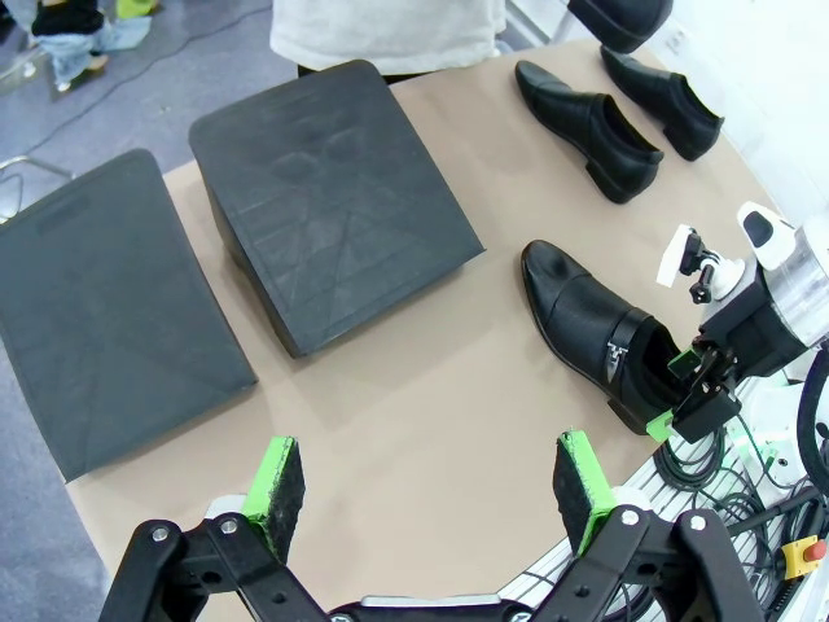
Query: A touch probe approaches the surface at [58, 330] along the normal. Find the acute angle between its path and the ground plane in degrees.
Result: Approximately 74 degrees.
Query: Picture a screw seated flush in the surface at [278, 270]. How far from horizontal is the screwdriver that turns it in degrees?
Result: Approximately 75 degrees.
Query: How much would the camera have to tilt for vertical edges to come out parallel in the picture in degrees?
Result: Approximately 68 degrees.
